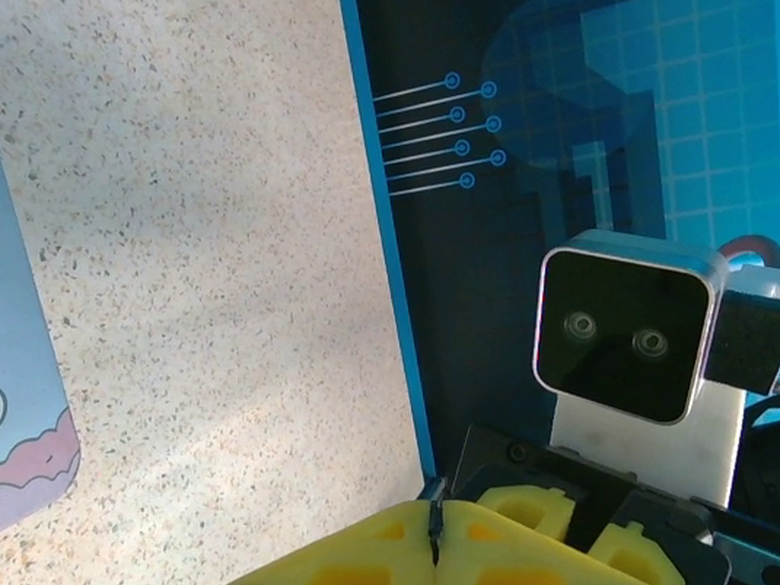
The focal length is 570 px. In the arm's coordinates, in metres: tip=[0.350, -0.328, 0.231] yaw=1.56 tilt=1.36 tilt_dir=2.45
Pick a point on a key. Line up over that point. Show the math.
Key: at (433, 527)
Spot straight below the gripper: left of the image
Offset right in the image ≈ -0.013 m (as if seen from straight overhead; perspective puts the point's pixel right of the landing spot)
Offset up in the image ≈ 0.000 m
Image right, in the arm's axes = (cos(yaw), sin(yaw)) = (cos(1.56), sin(1.56)) = (0.011, 1.000)
Image up, in the arm's axes = (-sin(yaw), cos(yaw)) = (-1.000, 0.011)
Move = offset right * image right + offset up * image up = -0.013 * (0.011, 1.000) + 0.000 * (-1.000, 0.011) = (0.000, -0.013) m
Goal = tip + move = (0.350, -0.328) + (0.000, -0.013) = (0.350, -0.341) m
Length of the move = sqrt(0.000^2 + (-0.013)^2) = 0.013 m
Lined up already (within 0.02 m)? 0.013 < 0.02, so yes
